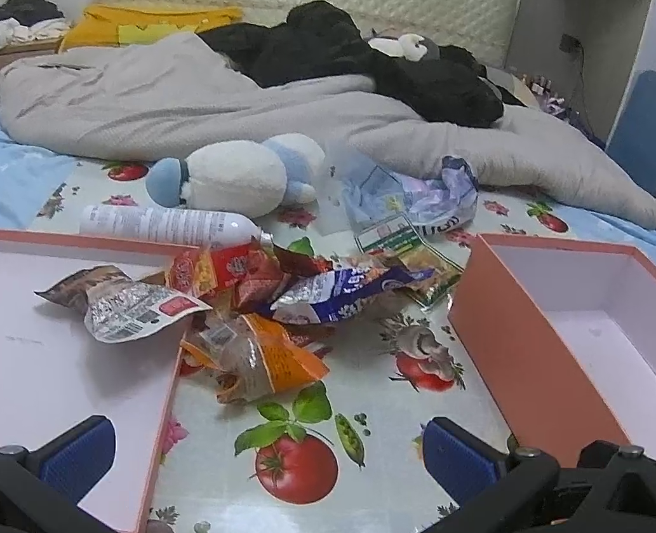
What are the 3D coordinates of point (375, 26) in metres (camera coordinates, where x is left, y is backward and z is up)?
(-0.230, -1.883, 1.043)

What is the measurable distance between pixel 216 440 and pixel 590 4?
8.318 ft

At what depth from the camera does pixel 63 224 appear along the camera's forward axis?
0.580 meters

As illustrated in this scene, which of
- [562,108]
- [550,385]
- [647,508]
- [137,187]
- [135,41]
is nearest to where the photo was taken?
[647,508]

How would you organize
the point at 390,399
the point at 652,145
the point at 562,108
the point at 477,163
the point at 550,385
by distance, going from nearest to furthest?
the point at 550,385, the point at 390,399, the point at 477,163, the point at 652,145, the point at 562,108

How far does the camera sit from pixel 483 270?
19.74 inches

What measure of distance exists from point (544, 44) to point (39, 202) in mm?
2302

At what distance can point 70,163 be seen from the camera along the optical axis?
2.384ft

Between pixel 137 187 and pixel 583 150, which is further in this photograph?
pixel 583 150

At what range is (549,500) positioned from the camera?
0.083 metres

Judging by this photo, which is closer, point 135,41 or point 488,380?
point 488,380

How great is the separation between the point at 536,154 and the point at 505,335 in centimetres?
62.4

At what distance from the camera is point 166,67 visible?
39.46 inches

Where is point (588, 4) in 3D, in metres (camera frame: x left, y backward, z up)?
(-1.340, -1.858, 1.332)

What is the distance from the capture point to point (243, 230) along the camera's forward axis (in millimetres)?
553

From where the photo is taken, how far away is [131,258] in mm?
533

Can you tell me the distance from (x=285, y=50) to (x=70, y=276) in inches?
32.21

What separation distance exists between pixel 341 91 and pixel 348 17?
1.582ft

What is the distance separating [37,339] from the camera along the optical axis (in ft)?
1.354

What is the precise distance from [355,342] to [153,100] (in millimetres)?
654

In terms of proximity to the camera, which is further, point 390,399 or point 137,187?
point 137,187

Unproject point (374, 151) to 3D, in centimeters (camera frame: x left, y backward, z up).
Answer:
(-8.2, -79.9, 19.7)

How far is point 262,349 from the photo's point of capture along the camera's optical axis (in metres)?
0.403
